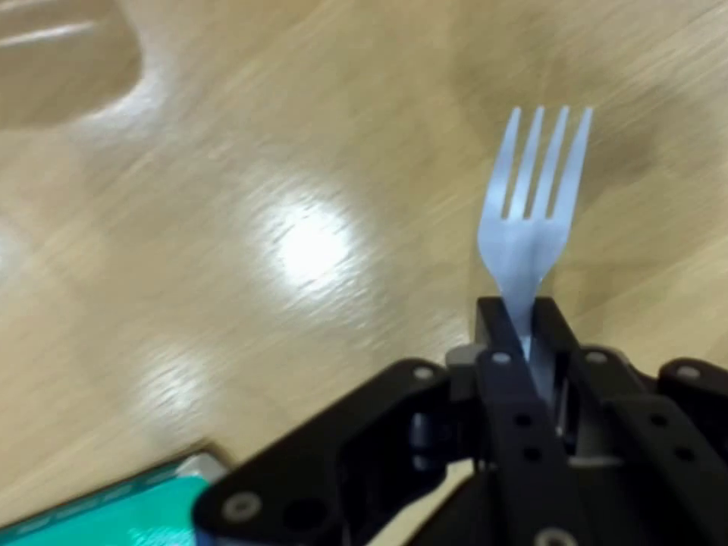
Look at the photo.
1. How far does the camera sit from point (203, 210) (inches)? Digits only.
8.6
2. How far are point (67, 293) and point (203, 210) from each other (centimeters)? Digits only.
7.4
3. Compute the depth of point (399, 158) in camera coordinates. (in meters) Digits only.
0.199
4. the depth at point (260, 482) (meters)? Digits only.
0.090
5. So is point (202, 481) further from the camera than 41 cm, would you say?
no
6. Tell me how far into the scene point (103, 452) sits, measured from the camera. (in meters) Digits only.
0.284
